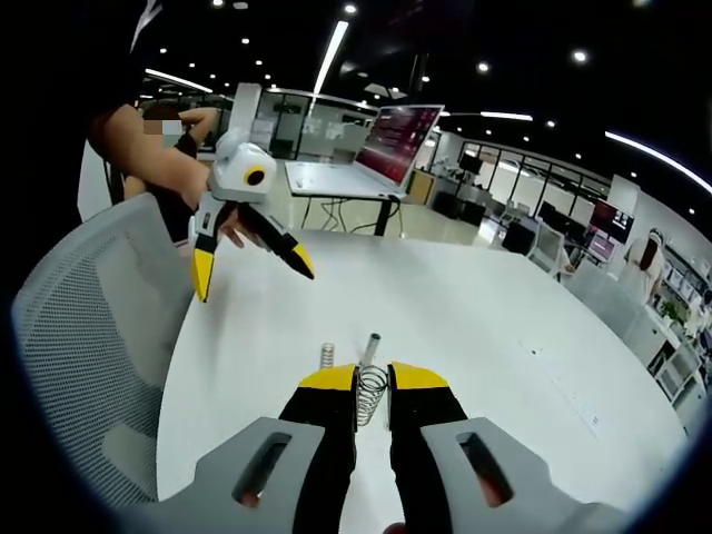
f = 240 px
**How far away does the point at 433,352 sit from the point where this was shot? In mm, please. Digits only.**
325

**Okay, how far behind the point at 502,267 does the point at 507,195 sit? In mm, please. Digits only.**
4383

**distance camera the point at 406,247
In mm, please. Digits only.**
671

